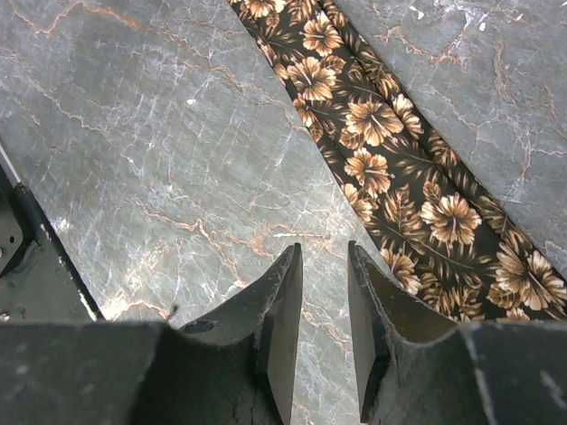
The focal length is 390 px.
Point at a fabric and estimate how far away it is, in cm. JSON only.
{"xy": [464, 261], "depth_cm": 17.7}
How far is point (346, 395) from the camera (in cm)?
20.5
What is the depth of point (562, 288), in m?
0.16
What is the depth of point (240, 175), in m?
0.24
